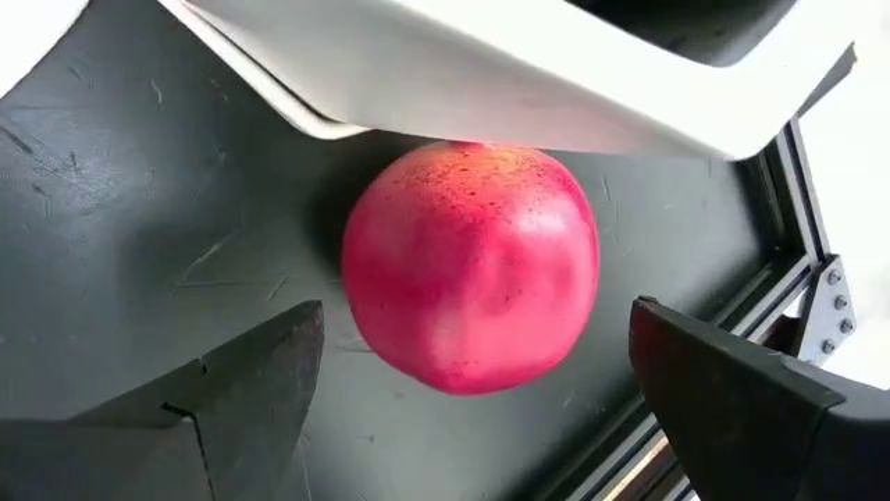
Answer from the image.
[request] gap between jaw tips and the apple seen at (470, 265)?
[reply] About 1.6 cm.
